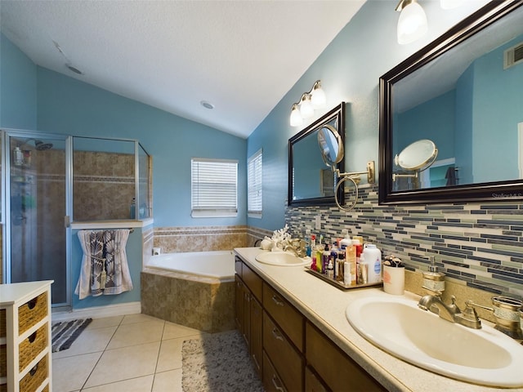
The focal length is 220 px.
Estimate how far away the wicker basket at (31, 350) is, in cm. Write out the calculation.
Opposite edges: (47, 323), (19, 371)
True span ≈ 29.0 cm
Apparent span = sqrt((47 - 19)^2 + (371 - 323)^2) = 56 px
Depth = focal length * true span / apparent span = 220 * 29.0 / 56 = 113.9 cm
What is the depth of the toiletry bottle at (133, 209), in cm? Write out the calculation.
Opposite edges: (132, 197), (132, 219)
True span ≈ 28.4 cm
Apparent span = 219 - 197 = 22 px
Depth = focal length * true span / apparent span = 220 * 28.4 / 22 = 284.0 cm
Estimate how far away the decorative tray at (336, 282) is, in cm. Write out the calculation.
Opposite edges: (305, 271), (382, 285)
True span ≈ 37.3 cm
Apparent span = sqrt((382 - 305)^2 + (285 - 271)^2) = 78 px
Depth = focal length * true span / apparent span = 220 * 37.3 / 78 = 105.2 cm
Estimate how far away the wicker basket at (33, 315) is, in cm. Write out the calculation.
Opposite edges: (46, 291), (19, 334)
True span ≈ 26.8 cm
Apparent span = sqrt((46 - 19)^2 + (334 - 291)^2) = 51 px
Depth = focal length * true span / apparent span = 220 * 26.8 / 51 = 115.6 cm
